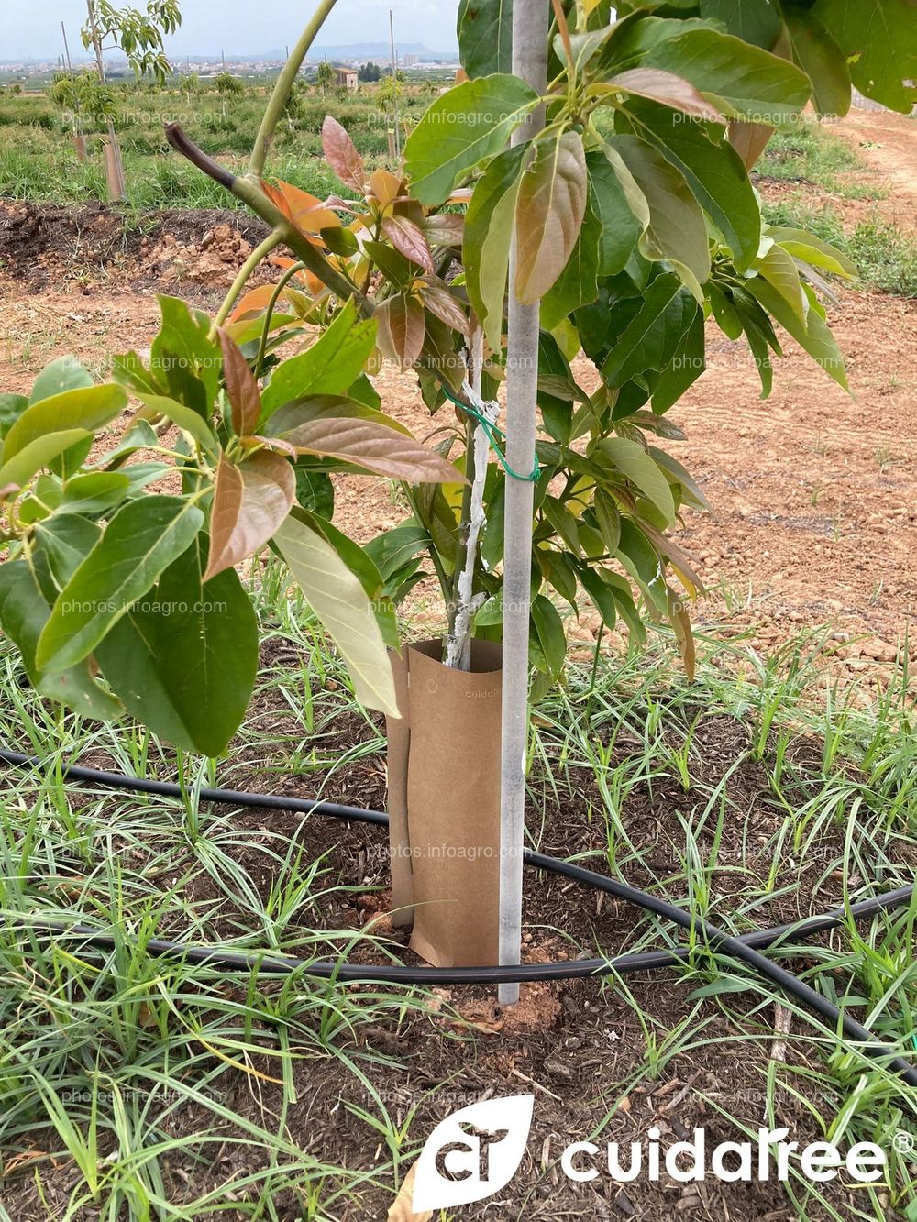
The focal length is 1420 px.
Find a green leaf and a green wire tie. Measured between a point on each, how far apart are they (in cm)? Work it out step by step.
Green leaf: at (187, 655), depth ≈ 117.8 cm
Green wire tie: at (493, 439), depth ≈ 149.6 cm
Gap in the image plane ≈ 34.1 cm
Depth gap = 149.6 − 117.8 = 31.8 cm
Distance = √(gap in the image plane² + depth gap²) = √(34.1² + 31.8²) = 46.6 cm
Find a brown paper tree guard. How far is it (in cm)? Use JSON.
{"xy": [447, 804], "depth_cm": 172.8}
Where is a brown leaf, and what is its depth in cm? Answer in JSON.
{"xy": [373, 448], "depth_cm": 117.1}
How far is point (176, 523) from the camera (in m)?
1.129
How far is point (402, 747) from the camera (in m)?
1.779
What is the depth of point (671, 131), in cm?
116.2
